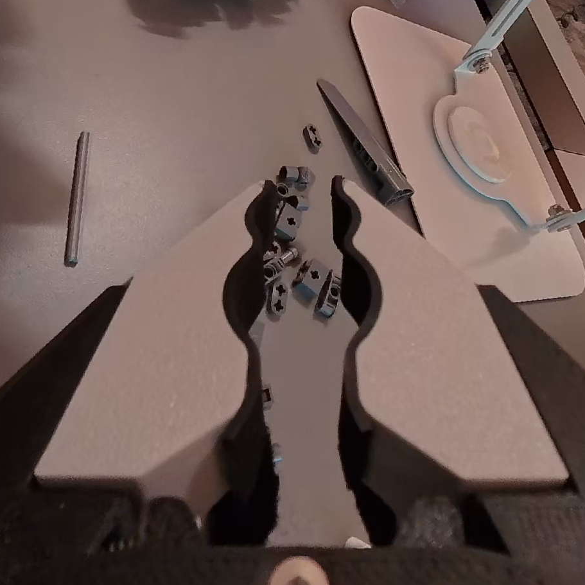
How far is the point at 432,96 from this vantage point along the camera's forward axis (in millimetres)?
357

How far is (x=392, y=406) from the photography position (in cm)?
7.4

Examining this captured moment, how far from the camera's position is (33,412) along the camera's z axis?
7.4 centimetres

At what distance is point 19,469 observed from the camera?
0.221ft

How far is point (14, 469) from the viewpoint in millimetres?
67

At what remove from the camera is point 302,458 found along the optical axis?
8.34 inches

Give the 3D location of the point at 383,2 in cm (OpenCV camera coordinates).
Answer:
(7.1, -22.6, 37.6)

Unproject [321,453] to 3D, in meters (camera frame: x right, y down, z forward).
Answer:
(0.012, 0.063, 0.218)

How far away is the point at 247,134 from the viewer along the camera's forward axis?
0.25 m

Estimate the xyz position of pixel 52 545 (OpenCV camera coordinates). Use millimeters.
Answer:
(-26, 27, 61)

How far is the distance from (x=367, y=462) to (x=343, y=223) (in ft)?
0.20

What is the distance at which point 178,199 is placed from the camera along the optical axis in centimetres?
22.0

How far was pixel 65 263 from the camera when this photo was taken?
0.19m
